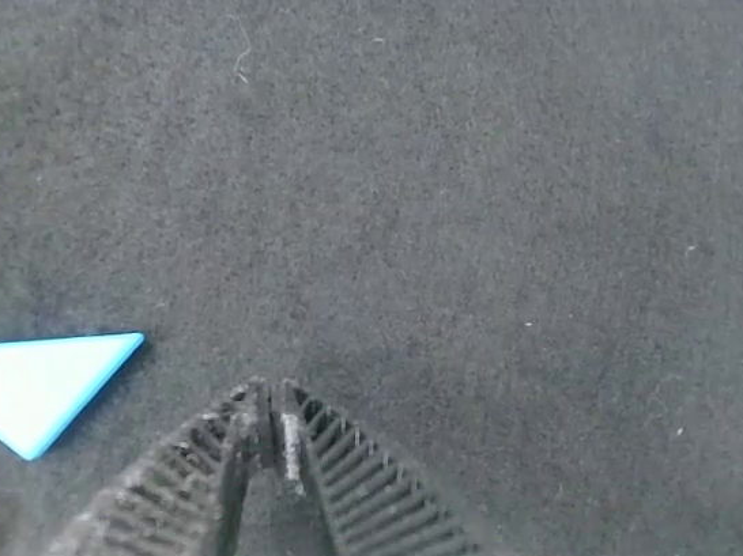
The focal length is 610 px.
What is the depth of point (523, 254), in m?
0.158
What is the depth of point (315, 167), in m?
0.150
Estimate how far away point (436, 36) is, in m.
0.159
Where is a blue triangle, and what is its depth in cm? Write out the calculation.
Location: (30, 385)
Edges: (20, 342), (29, 460)
Size in the image = √((29 − 20)² + (460 − 342)²) = 118 px
Actual size ≈ 2.5 cm
Depth = focal length × actual size ÷ size in the image = 610 × 2.5 ÷ 118 = 12.9 cm
